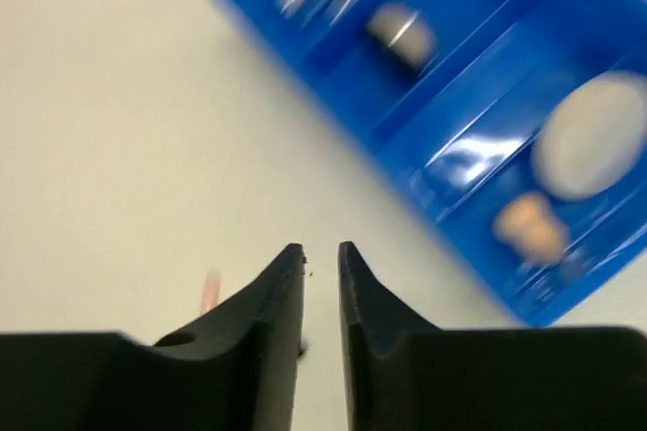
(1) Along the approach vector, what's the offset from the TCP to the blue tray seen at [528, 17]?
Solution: 24.9 cm along the approach axis.
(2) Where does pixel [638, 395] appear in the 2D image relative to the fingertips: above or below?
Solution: Pixel [638, 395] appears below the fingertips in the 2D image.
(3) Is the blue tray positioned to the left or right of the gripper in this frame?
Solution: That's right.
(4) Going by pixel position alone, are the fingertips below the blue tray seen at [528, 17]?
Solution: Yes.
